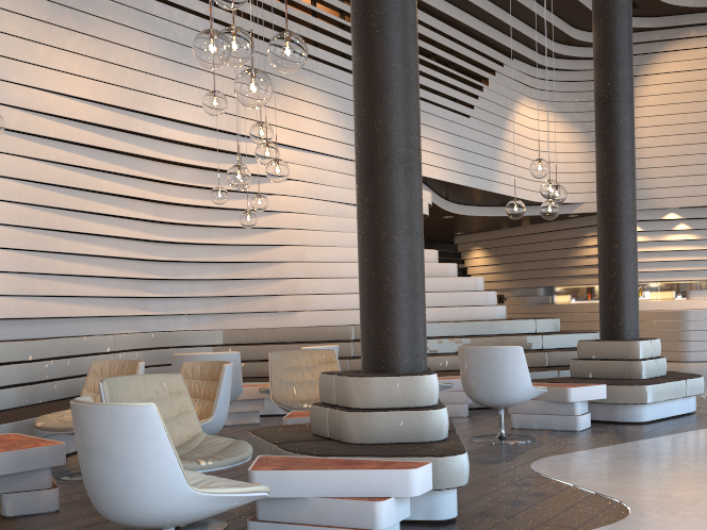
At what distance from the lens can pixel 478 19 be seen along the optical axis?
14.4 metres

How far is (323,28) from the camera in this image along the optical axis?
435 inches

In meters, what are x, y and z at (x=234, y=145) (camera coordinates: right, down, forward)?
(-1.20, -1.20, 9.63)

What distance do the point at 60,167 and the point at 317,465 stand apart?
4589 mm

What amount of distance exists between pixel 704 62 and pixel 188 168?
34.7 feet

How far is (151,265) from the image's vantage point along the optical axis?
30.8 feet

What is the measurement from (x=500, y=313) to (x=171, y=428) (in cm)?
694

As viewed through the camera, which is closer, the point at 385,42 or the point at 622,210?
the point at 385,42

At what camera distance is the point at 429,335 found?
10560mm

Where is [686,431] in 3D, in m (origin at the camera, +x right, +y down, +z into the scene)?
(2.72, 1.36, 7.53)

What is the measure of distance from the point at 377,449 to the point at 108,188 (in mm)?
4588

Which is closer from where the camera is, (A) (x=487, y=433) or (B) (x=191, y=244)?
(A) (x=487, y=433)

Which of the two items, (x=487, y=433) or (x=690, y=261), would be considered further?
(x=690, y=261)

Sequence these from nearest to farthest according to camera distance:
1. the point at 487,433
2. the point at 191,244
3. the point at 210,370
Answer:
the point at 210,370 → the point at 487,433 → the point at 191,244

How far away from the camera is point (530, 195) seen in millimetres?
16295

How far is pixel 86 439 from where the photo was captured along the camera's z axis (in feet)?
11.2

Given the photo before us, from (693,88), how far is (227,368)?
42.4ft

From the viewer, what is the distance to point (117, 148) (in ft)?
27.4

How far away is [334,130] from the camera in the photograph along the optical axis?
36.5 feet

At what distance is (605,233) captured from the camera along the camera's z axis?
896 cm

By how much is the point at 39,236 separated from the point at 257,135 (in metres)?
2.24

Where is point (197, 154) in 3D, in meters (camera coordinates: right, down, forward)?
(-1.51, -1.06, 9.29)

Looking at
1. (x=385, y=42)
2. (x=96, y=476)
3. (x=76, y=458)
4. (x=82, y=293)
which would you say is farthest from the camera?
(x=82, y=293)
